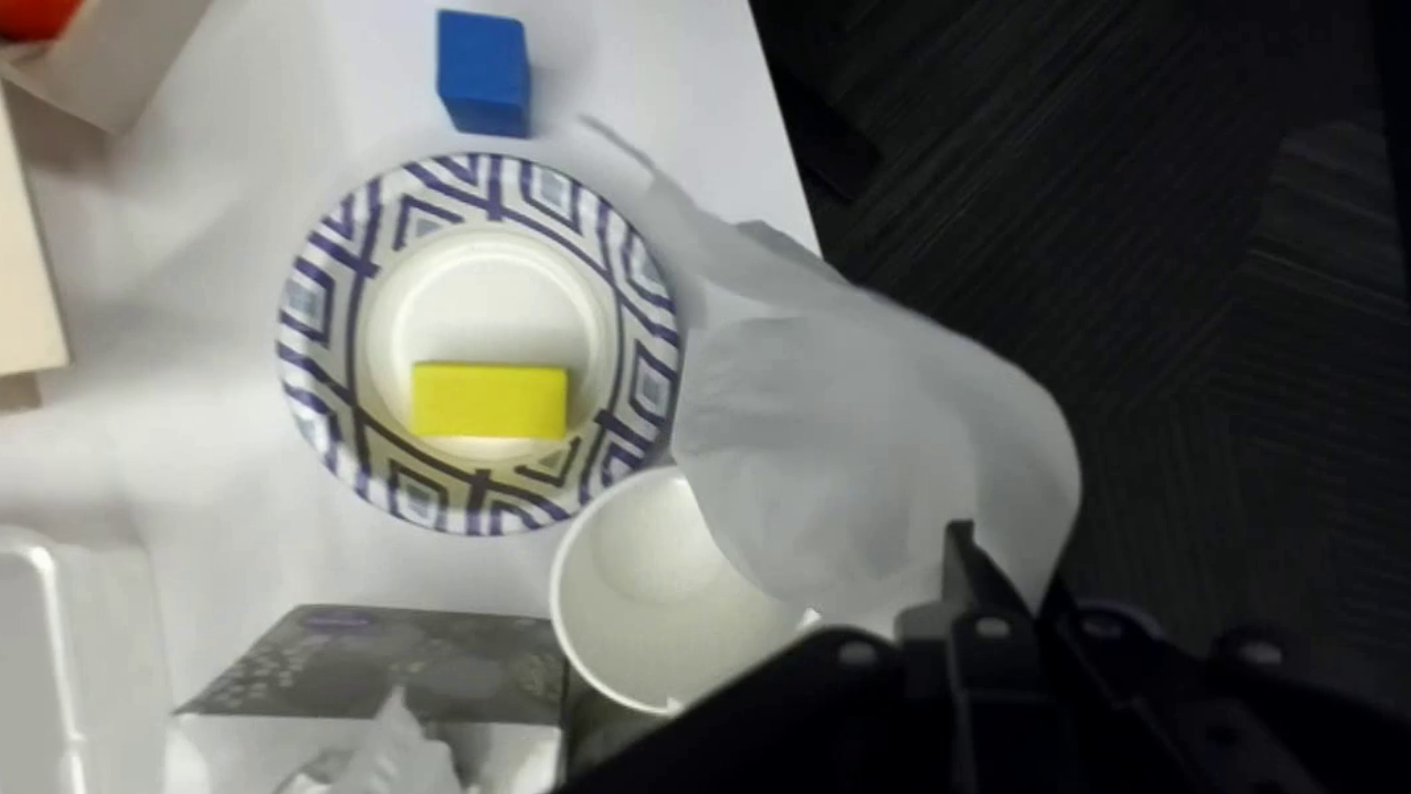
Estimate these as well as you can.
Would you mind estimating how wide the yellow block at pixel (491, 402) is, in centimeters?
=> 3.1cm, roughly.
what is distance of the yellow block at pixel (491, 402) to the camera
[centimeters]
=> Its depth is about 40.1cm.
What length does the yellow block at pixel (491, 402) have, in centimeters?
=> close to 6.2cm
